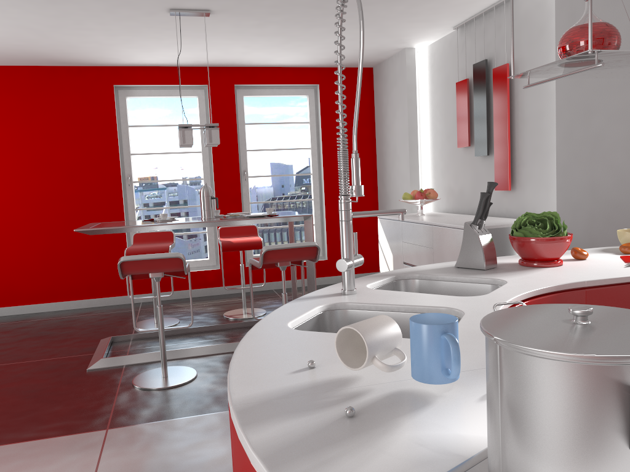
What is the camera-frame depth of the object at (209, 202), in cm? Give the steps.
Edges: (205, 183), (208, 220)
Physical size parallel to the image plane ≈ 29.8 cm
Apparent size = √((208 − 205)² + (220 − 183)²) = 37 px
Focal length ≈ 550 px
Depth = focal length × physical size ÷ apparent size = 550 × 29.8 ÷ 37 = 443.0 cm
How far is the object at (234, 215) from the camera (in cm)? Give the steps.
Edges: (222, 216), (249, 214)
Physical size parallel to the image plane ≈ 22.2 cm
Apparent size = √((249 − 222)² + (216 − 214)²) = 27 px
Depth = focal length × physical size ÷ apparent size = 550 × 22.2 ÷ 27 = 452.2 cm
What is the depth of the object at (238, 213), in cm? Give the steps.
Edges: (226, 213), (250, 213)
Physical size parallel to the image plane ≈ 20.7 cm
Apparent size = 250 − 226 = 24 px
Depth = focal length × physical size ÷ apparent size = 550 × 20.7 ÷ 24 = 474.4 cm
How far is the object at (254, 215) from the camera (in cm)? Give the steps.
Edges: (242, 216), (267, 216)
Physical size parallel to the image plane ≈ 19.5 cm
Apparent size = 267 − 242 = 25 px
Depth = focal length × physical size ÷ apparent size = 550 × 19.5 ÷ 25 = 429.0 cm
